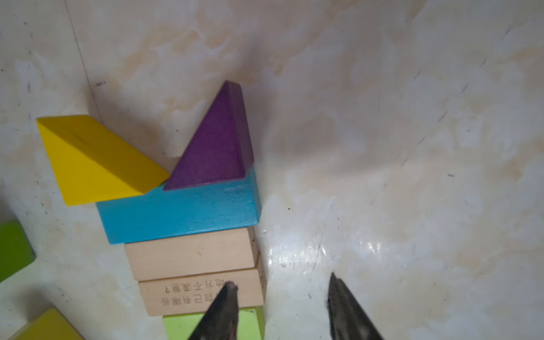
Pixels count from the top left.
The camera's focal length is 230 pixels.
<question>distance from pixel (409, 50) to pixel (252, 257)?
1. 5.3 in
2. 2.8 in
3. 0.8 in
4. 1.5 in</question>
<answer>1. 5.3 in</answer>
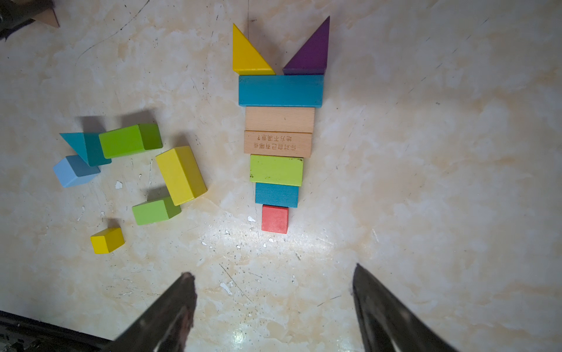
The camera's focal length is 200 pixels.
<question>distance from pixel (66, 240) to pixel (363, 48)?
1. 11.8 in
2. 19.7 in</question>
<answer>2. 19.7 in</answer>
